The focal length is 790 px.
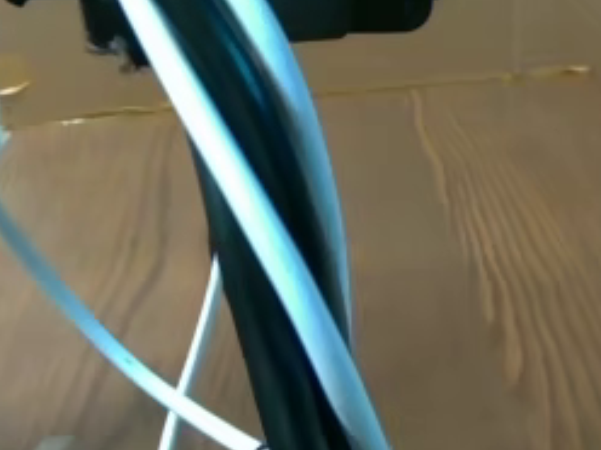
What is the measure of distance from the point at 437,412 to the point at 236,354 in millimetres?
138

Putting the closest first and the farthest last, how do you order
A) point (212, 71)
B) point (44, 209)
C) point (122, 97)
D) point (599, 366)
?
point (212, 71), point (599, 366), point (44, 209), point (122, 97)

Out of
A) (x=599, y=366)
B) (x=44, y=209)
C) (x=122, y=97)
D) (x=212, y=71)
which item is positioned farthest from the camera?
(x=122, y=97)

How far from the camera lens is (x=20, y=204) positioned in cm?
74.4

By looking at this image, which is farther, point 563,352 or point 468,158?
point 468,158

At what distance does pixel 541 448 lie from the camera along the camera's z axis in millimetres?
413

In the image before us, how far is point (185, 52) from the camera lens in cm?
7.7

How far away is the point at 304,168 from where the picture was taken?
0.255 feet

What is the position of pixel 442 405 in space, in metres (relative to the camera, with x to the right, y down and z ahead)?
(0.082, 0.104, 0.449)

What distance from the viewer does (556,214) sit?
624 mm

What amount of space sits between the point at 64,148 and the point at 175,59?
2.690 feet

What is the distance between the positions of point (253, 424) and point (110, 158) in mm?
443

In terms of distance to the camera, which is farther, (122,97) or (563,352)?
(122,97)

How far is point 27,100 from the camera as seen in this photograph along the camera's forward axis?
0.920 meters

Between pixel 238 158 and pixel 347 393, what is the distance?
0.084ft

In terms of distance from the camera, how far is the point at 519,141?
75.0cm

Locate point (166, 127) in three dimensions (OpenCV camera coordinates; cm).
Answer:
(-14.8, -10.8, 87.7)

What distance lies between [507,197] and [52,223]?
1.303ft

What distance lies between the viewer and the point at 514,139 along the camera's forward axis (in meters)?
0.757

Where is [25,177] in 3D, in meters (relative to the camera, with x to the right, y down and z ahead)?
(-0.274, -0.047, 0.794)

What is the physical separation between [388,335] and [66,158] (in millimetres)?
460

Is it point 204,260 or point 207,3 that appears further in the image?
point 204,260

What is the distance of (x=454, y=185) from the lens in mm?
689
